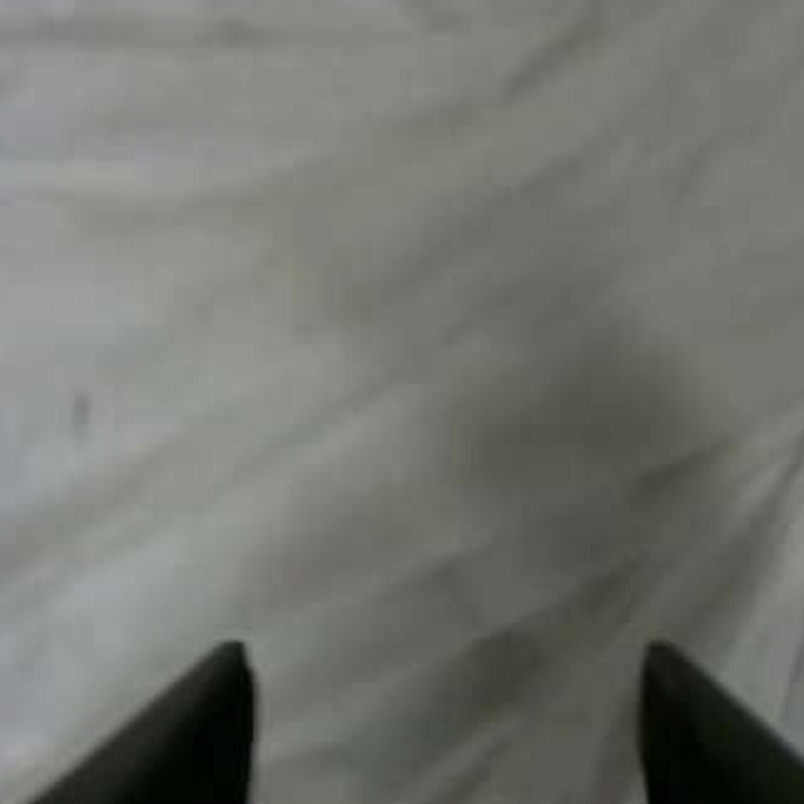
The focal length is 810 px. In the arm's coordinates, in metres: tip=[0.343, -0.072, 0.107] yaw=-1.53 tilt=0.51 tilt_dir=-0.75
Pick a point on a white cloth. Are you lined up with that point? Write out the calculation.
White cloth: pixel (442, 318)
Spot straight below the gripper: (274, 480)
Gap right in the picture ~ 0.046 m
Gap up in the picture ~ 0.042 m
Picture right, in the arm's axes = (cos(yaw), sin(yaw)) = (cos(-1.53), sin(-1.53)) = (0.041, -0.999)
Picture up, in the arm's axes = (-sin(yaw), cos(yaw)) = (0.999, 0.041)
Move = gap right * picture right + gap up * picture up = 0.046 * (0.041, -0.999) + 0.042 * (0.999, 0.041) = (0.044, -0.044) m
Target = tip + move = (0.343, -0.072) + (0.044, -0.044) = (0.387, -0.116) m
Distance to move = sqrt(0.044**2 + (-0.044)**2) = 0.062 m
Lined up (within 0.02 m)? 0.062 >= 0.02, so no
